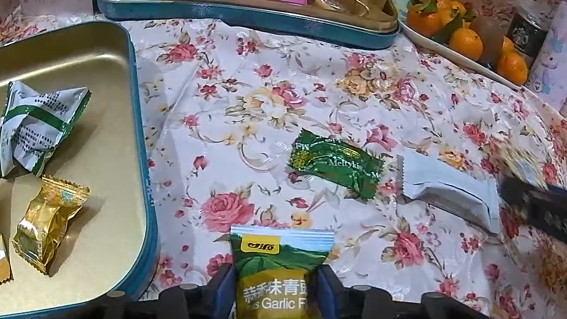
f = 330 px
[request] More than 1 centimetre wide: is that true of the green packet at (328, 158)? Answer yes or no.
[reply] yes
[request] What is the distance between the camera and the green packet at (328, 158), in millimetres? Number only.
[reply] 194
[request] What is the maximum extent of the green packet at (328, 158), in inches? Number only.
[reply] 2
